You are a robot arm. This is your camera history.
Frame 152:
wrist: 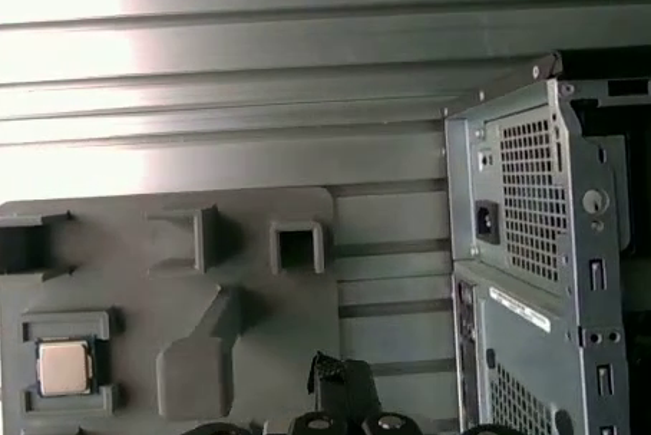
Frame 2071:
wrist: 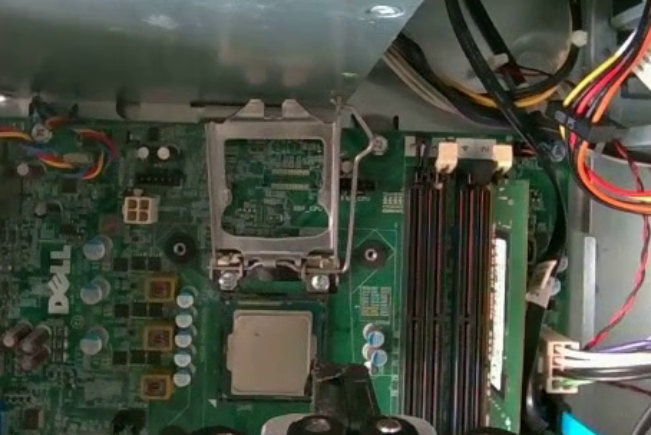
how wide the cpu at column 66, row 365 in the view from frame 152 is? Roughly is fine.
Around 3cm
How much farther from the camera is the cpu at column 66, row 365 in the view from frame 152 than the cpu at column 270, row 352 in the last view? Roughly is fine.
13cm
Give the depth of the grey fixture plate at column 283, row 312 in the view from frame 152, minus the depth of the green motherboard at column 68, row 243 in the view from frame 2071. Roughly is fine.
14cm
